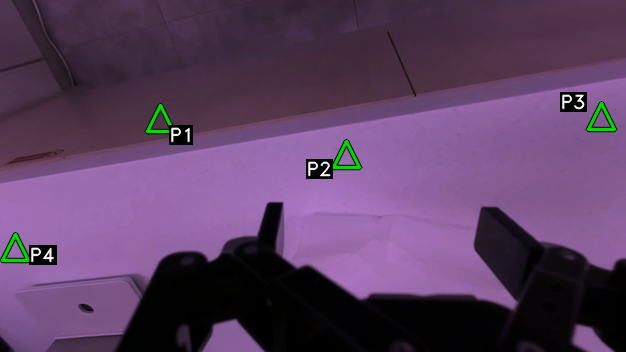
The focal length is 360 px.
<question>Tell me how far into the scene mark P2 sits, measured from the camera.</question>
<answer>0.351m</answer>
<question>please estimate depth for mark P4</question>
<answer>0.473m</answer>
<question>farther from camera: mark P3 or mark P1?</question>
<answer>Mark P1</answer>
